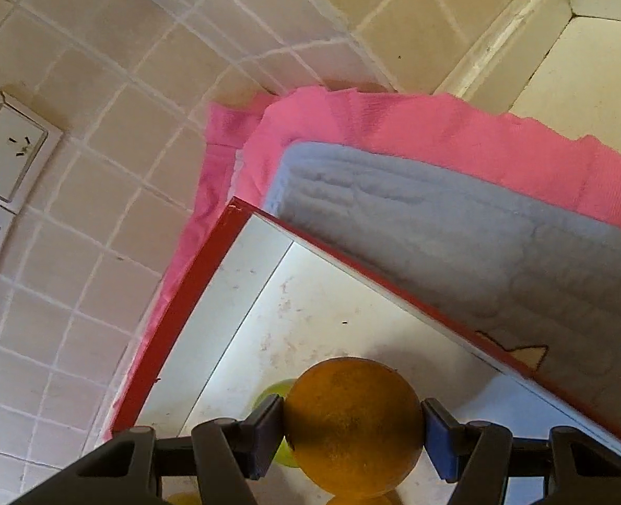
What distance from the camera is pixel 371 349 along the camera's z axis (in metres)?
0.230

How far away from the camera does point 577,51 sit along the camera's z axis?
261 mm

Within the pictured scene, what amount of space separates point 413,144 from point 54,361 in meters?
0.427

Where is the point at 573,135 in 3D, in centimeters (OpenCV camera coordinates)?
(18.5, -9.3, 22.9)

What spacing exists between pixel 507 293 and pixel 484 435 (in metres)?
0.120

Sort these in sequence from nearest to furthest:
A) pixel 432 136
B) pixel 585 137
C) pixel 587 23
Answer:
pixel 585 137, pixel 432 136, pixel 587 23

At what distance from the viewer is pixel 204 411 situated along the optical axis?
322mm

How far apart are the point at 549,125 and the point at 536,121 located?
2.97 inches

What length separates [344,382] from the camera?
120 millimetres

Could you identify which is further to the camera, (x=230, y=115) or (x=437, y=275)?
(x=230, y=115)

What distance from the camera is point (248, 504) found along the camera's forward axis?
0.055m

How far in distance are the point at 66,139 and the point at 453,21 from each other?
1.141 feet

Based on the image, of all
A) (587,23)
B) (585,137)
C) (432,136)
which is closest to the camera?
(585,137)

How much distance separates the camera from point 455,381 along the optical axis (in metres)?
0.180

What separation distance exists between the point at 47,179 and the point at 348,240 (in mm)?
296

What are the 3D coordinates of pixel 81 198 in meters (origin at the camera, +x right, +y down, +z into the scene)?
(-0.229, -0.061, 0.342)

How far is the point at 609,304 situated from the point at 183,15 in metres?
0.400

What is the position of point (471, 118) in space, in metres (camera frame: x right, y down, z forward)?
(0.094, -0.084, 0.214)

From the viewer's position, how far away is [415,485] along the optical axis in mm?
174

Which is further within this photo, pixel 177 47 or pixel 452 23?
pixel 177 47

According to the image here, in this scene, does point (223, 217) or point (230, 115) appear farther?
point (230, 115)

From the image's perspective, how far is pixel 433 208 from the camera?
226mm

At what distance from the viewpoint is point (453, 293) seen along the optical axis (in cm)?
20.6
